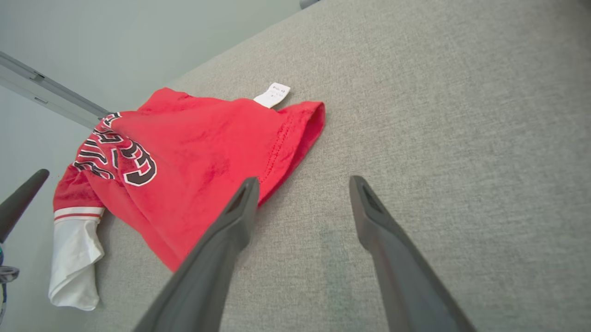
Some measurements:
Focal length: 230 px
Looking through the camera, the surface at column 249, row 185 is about 3.9 inches away.
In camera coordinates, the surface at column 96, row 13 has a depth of 24.5 inches.
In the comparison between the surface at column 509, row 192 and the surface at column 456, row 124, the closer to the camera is the surface at column 509, row 192.
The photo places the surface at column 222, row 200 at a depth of 7.5 inches.
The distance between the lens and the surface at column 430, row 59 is 6.8 inches.
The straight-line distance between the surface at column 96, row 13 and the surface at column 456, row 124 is 36.4 inches.
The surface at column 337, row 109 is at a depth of 7.6 inches.
